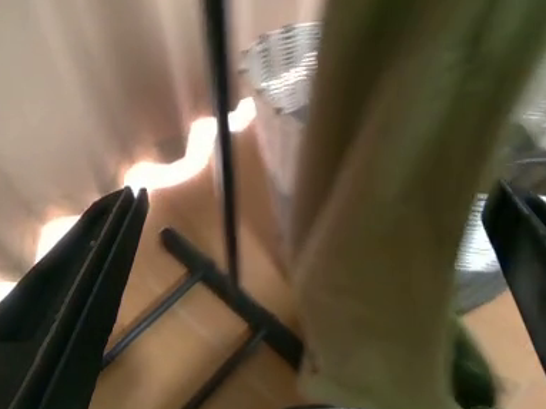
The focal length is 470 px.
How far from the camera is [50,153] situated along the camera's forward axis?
60.8 centimetres

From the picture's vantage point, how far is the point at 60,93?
565 mm

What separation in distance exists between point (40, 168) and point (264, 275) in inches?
16.21

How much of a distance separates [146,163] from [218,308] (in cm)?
27.7

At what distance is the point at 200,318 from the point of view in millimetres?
797

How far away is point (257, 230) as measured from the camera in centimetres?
89.2

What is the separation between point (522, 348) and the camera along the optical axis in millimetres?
854

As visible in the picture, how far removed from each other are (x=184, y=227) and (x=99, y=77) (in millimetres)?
349

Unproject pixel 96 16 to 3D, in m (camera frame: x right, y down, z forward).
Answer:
(-0.202, -0.216, 0.540)

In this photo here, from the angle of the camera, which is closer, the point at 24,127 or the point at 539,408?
the point at 24,127

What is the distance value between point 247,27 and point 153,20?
0.613ft

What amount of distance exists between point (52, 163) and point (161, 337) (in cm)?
33.6

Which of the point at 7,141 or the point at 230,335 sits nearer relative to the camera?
the point at 7,141

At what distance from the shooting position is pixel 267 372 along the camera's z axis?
0.76m

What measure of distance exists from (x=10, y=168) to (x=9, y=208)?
0.232 feet

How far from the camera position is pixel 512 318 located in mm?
881

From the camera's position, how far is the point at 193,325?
0.79m

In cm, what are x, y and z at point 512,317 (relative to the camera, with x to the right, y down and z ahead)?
(46.5, 21.9, 88.3)

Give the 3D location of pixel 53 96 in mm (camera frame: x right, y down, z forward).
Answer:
(-261, -129, 558)

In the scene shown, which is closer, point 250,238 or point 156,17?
point 156,17

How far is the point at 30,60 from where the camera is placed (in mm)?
514
